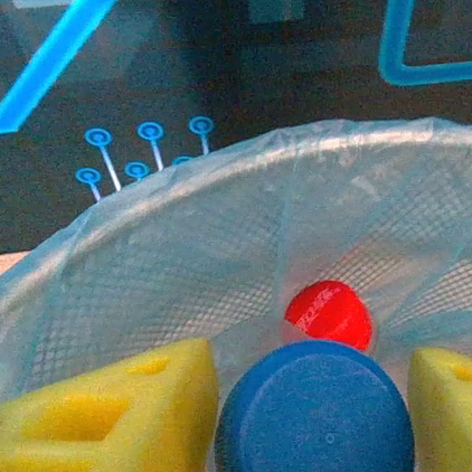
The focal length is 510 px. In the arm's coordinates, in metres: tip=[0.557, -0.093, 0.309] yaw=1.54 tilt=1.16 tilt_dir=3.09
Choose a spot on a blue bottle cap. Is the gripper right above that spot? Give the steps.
Blue bottle cap: pixel (315, 442)
Going straight down, the gripper lands at: (308, 373)
Error right in the picture ≈ 0.000 m
Error up in the picture ≈ -0.014 m
Picture right, in the arm's axes = (cos(yaw), sin(yaw)) = (cos(1.54), sin(1.54)) = (0.031, 1.000)
Picture up, in the arm's axes = (-sin(yaw), cos(yaw)) = (-1.000, 0.031)
Move = error right × picture right + error up × picture up = 0.000 × (0.031, 1.000) + (-0.014) × (-1.000, 0.031) = (0.014, 0.000) m
Target = tip + move = (0.557, -0.093) + (0.014, 0.000) = (0.571, -0.093) m
Length of the move = √(0.014² + 0.000²) = 0.014 m
Lined up (within 0.02 m)? 0.014 < 0.02, so yes
